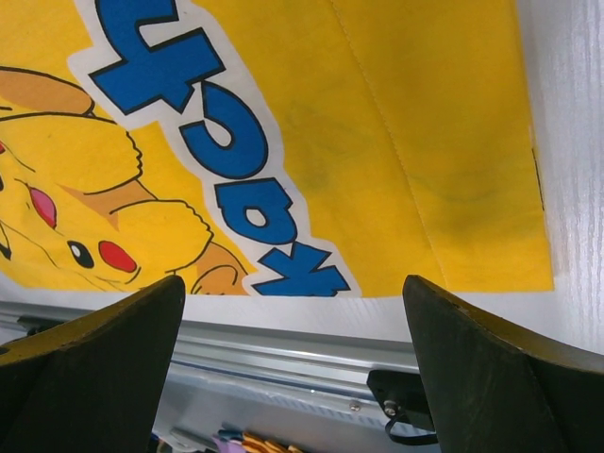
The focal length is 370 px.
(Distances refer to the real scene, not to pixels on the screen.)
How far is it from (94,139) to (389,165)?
0.152 metres

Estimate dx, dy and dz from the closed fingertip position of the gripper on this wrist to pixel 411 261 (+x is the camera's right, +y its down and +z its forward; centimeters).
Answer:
(5.7, -0.4, 3.1)

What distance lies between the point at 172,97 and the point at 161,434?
95.3cm

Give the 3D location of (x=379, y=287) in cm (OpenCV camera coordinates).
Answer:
(4.3, 3.1, 20.2)

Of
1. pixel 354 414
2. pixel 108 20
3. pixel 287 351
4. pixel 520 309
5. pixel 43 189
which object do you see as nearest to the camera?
pixel 108 20

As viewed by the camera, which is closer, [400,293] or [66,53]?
[66,53]

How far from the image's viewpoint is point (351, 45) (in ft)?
0.392

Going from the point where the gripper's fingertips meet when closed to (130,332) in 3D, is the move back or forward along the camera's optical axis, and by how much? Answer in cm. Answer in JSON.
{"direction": "back", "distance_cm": 4.8}

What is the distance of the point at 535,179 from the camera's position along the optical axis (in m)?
0.129

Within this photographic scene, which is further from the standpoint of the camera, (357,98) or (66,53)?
(66,53)

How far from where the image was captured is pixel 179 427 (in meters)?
0.777

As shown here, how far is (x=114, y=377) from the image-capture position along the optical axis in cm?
9.2

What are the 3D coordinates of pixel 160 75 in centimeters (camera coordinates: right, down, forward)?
(-5.9, -6.5, 15.4)

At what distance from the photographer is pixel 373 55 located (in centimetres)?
11.9

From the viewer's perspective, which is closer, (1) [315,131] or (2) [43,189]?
(1) [315,131]

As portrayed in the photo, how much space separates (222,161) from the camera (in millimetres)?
177

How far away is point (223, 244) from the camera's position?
0.228 m

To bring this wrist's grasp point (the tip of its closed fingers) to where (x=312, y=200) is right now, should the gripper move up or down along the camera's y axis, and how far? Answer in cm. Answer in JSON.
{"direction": "up", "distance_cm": 3.4}

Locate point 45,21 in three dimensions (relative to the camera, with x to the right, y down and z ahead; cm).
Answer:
(-10.7, -8.7, 15.3)

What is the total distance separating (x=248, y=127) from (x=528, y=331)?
0.124 meters

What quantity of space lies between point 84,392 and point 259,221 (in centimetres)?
12.8

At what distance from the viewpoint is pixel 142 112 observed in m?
0.172

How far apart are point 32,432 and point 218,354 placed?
0.339m

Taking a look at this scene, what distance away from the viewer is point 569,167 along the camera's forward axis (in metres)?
0.123

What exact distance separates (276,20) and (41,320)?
2.021ft

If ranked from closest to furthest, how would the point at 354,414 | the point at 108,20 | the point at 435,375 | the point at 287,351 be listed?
the point at 435,375 → the point at 108,20 → the point at 287,351 → the point at 354,414

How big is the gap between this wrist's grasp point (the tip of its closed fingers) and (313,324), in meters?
0.129
